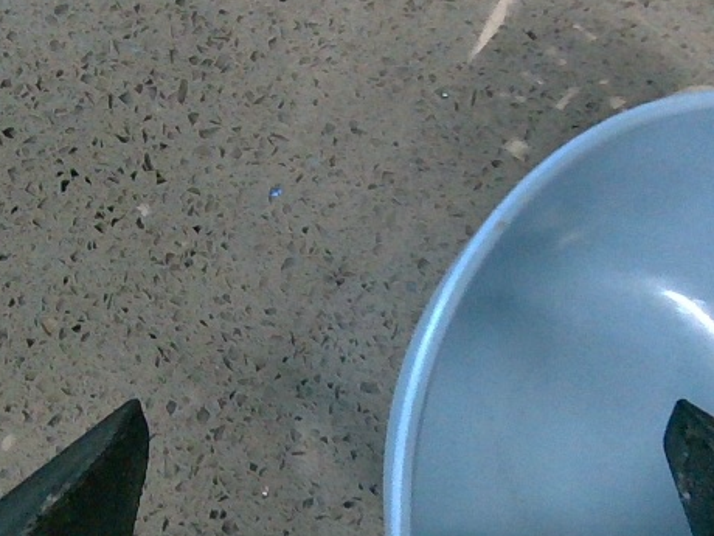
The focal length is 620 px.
1. Compute the norm of the vector from the surface at (548, 386) to the surface at (334, 139). Use a full sentence.
Going straight from the surface at (548, 386) to the surface at (334, 139) covers 7.9 centimetres.
2. Tell me the distance from the viewpoint to the surface at (334, 139). Use a full sentence.
The surface at (334, 139) appears at a camera distance of 15.1 centimetres.
3. In this picture, how far from the camera is the surface at (548, 386)? Use a full sentence.
In this image, the depth of the surface at (548, 386) is roughly 15.0 centimetres.
4. How far back from the lens is the surface at (374, 95)? Use a full sentence.
Seen from the camera, the surface at (374, 95) lies at a depth of 15.5 centimetres.
5. How much distance separates the camera from the surface at (494, 107)? Use a full sentence.
From the viewpoint of this photo, the surface at (494, 107) is 16.2 centimetres away.
